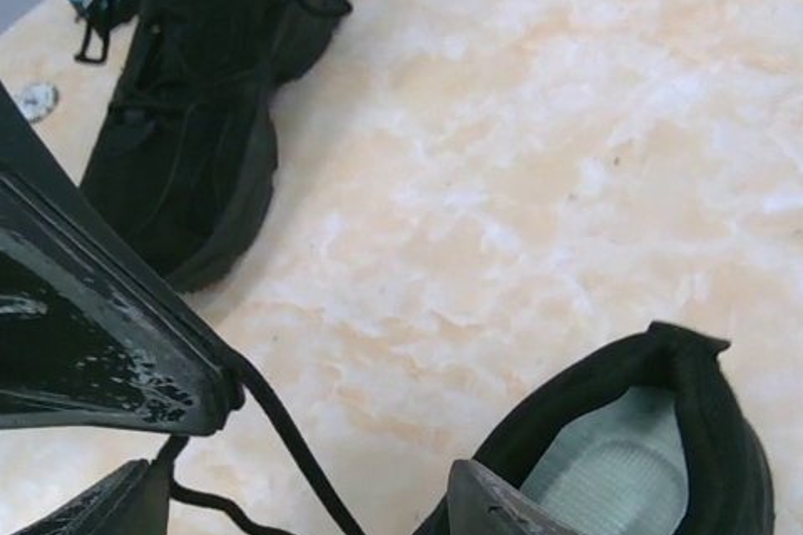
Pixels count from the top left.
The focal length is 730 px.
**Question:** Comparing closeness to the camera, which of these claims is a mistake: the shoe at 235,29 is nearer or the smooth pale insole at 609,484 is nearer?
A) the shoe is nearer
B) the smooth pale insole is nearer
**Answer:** A

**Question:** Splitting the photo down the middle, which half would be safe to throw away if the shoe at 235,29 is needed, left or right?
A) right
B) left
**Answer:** A

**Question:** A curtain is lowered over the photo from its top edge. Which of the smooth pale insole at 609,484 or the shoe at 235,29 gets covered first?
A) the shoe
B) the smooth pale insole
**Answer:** A

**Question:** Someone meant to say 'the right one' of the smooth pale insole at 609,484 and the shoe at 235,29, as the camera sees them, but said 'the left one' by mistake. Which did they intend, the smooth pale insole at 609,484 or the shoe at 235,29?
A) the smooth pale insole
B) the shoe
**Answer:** A

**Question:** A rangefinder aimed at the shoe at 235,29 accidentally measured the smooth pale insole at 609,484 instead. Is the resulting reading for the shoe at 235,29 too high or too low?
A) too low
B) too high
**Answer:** A

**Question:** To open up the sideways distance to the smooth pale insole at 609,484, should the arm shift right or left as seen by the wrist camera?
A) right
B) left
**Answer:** B

